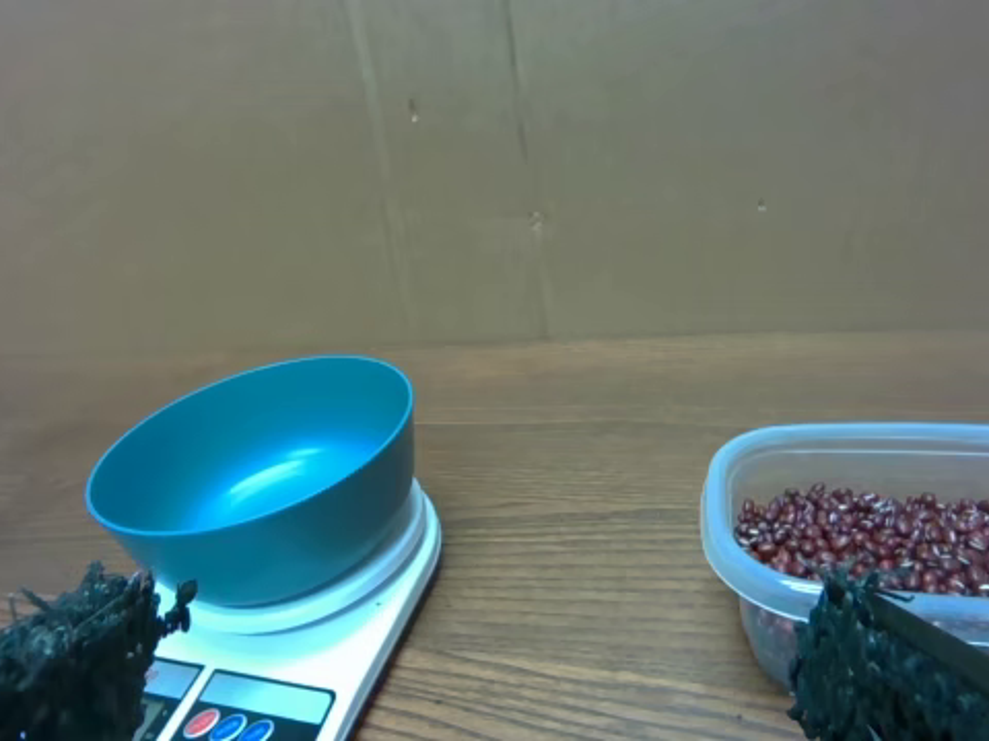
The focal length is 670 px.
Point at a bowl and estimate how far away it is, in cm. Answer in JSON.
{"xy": [250, 490], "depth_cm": 40.9}
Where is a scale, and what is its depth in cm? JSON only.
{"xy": [268, 676], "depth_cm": 30.4}
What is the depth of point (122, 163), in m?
0.711
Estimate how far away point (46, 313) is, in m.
0.835
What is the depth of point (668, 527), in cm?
38.6
